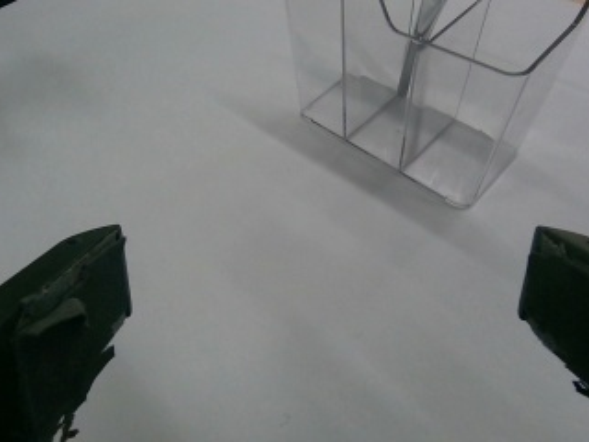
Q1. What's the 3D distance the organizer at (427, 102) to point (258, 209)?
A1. 10.7 cm

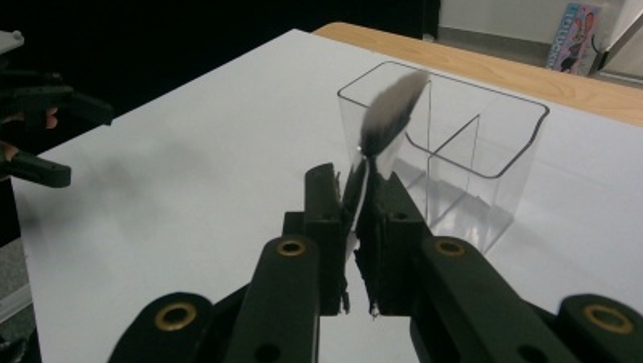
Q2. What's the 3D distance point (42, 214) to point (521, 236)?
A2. 47.5 cm

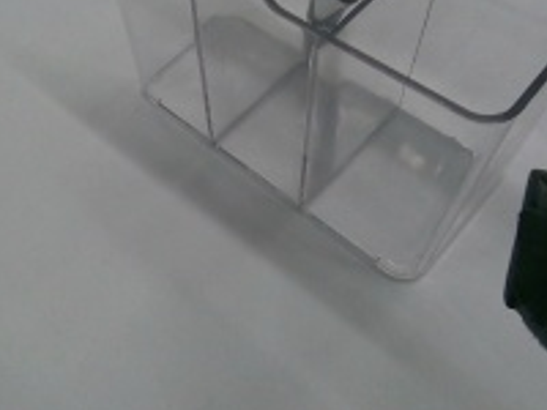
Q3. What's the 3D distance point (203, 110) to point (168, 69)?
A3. 1.9 cm

